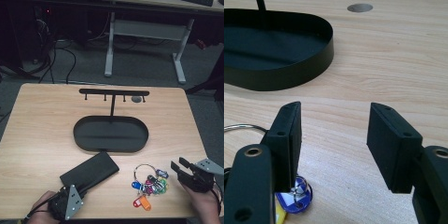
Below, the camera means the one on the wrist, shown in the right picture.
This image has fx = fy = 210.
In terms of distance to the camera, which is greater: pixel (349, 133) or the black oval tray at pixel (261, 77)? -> black oval tray at pixel (261, 77)
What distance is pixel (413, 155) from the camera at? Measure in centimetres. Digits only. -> 7.7
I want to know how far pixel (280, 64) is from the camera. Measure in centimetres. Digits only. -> 26.9
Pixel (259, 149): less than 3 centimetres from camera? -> no
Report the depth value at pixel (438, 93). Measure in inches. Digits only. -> 8.7
